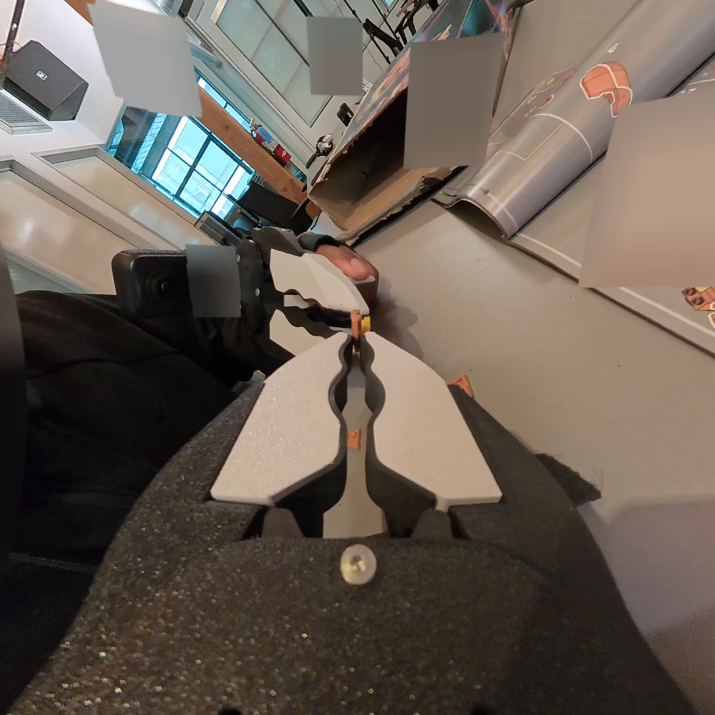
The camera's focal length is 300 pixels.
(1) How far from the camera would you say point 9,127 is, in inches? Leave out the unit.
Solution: 98
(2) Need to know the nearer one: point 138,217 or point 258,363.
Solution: point 258,363
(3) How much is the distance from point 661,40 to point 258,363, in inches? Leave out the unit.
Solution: 17
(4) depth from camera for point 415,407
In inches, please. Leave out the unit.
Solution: 3
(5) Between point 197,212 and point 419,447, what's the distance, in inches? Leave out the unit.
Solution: 221
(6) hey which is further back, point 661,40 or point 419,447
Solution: point 661,40
